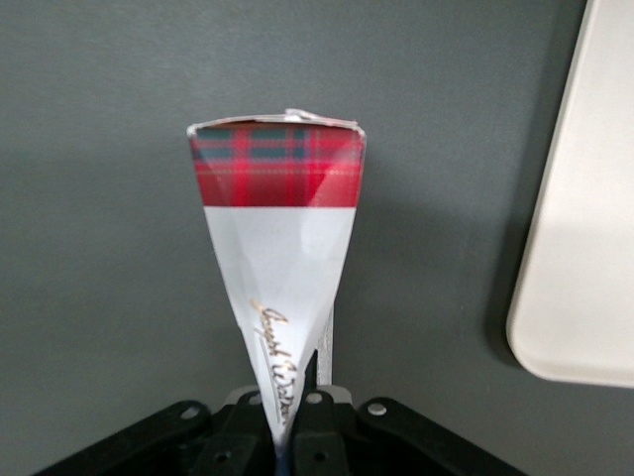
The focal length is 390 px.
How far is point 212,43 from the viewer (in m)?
0.189

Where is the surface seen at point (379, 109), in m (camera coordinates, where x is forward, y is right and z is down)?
(0.199, 0.031, -0.069)

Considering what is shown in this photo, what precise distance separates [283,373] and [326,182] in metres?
0.054

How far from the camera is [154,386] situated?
9.20 inches

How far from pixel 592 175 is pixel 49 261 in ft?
1.002

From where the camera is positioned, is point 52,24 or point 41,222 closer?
point 52,24

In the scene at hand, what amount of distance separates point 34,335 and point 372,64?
0.244m

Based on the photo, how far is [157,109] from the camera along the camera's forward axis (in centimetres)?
19.6

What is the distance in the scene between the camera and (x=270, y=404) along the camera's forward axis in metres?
0.111

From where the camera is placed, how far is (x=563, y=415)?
0.249m

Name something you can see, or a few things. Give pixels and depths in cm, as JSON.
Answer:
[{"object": "red-and-white cardboard cookie box", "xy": [278, 249], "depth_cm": 10.0}]

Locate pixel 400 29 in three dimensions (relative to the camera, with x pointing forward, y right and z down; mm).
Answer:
(191, 40, -107)

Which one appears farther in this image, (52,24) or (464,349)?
(464,349)

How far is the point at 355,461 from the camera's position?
0.108m

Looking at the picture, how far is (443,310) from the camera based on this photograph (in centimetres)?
22.8

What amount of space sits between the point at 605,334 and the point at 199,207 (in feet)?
0.830

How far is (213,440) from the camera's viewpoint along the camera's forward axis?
0.090m

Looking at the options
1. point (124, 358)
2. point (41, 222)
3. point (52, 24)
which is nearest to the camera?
point (52, 24)
